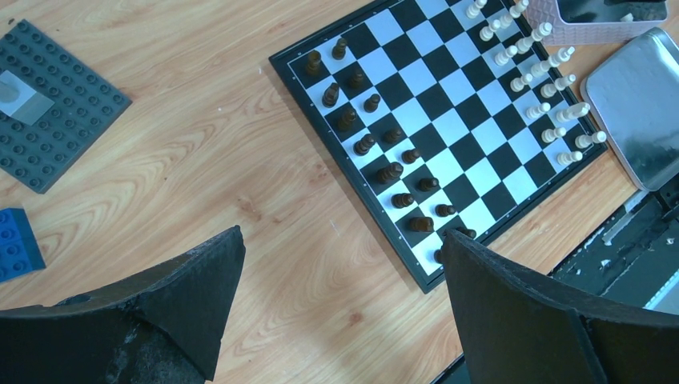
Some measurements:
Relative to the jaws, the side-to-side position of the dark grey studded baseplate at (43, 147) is 300 mm left.
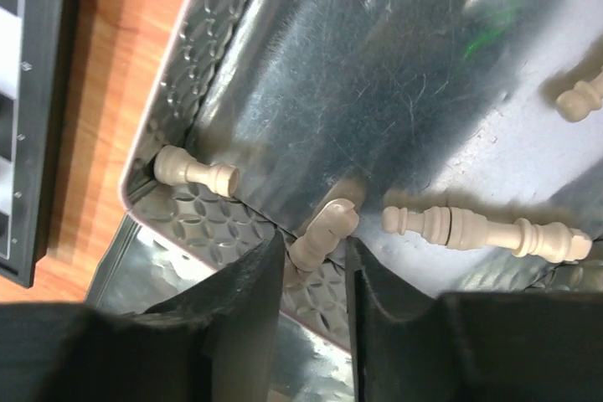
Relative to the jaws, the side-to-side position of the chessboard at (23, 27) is 110 mm left.
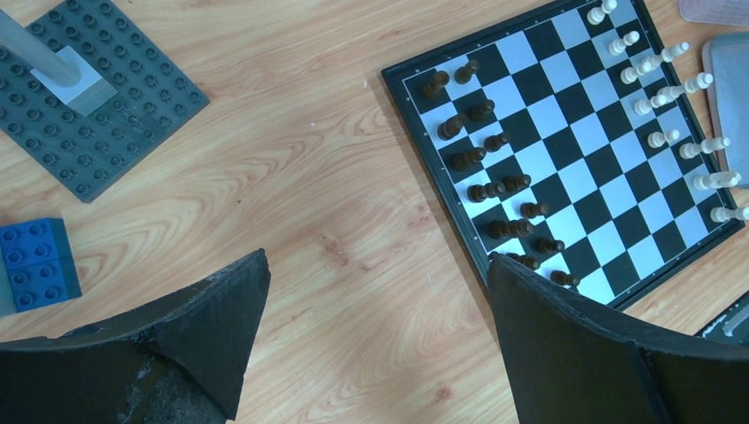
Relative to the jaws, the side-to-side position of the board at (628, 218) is 258 mm right.
